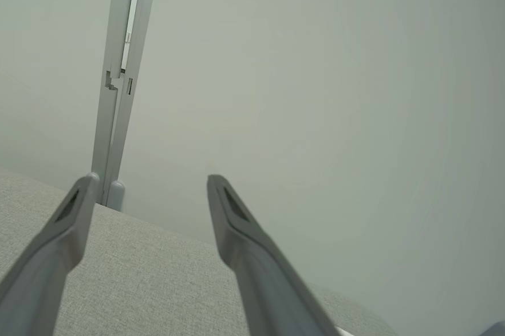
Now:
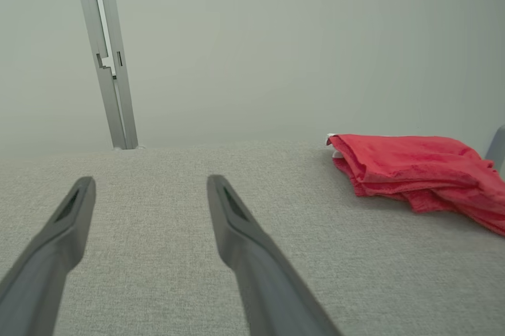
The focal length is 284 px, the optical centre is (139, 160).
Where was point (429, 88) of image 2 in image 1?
[448, 253]
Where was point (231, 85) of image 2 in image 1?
[238, 162]
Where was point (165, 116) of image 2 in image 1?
[157, 163]
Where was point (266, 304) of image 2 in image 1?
on the gripper
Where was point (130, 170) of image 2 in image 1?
hidden
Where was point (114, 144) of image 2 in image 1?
[93, 168]
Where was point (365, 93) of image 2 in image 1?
[379, 230]
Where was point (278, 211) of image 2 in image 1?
out of view
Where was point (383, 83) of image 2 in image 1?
[403, 228]
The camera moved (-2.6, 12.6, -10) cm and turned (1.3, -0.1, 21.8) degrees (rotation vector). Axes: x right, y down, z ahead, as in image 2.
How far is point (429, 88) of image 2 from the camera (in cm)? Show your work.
Match in image 1: (448, 253)
Lens distortion: too large to triangulate
Depth by eye ≈ 64.6 cm
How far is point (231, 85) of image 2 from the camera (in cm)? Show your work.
Match in image 1: (238, 162)
Lens distortion: small
With the camera's turn undone = (238, 162) rotated by (-1.3, 0.1, -21.8) degrees = (233, 131)
Disparity in y = 131 − 85 = 46 px
Pixels from centre = 131 − 160 = -29 px
Depth = (focal length × move down − pixels from centre × move ahead) ÷ disparity = (284 × 12.6 − (-29) × (-10)) ÷ 46 = (3578.4 − 290) ÷ 46 = 3288.4 ÷ 46 = 71.5 cm
